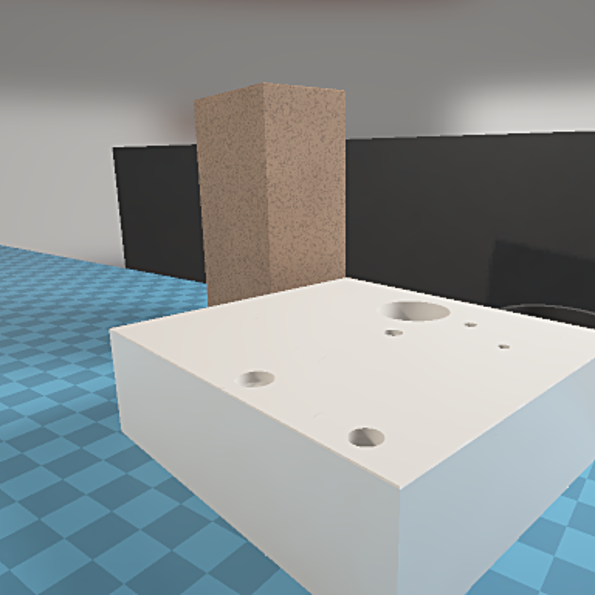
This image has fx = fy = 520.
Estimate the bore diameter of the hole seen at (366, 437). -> 1.2 centimeters
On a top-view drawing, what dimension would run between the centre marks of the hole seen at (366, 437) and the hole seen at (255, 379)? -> 6.0 centimeters
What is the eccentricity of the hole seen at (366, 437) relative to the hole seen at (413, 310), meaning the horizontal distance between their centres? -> 14.4 centimeters
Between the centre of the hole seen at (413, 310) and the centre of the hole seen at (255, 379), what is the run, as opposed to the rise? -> 12.1 centimeters
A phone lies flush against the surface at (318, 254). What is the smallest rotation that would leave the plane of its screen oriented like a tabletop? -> 90°
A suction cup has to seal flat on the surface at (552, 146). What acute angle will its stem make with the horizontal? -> 0°
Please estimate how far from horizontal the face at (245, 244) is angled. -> 90°
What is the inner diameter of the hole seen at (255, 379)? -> 1.6 centimeters
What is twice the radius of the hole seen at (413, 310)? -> 4.1 centimeters
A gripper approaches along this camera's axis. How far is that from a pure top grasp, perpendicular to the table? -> 76°
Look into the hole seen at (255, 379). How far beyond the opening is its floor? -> 0.5 centimeters
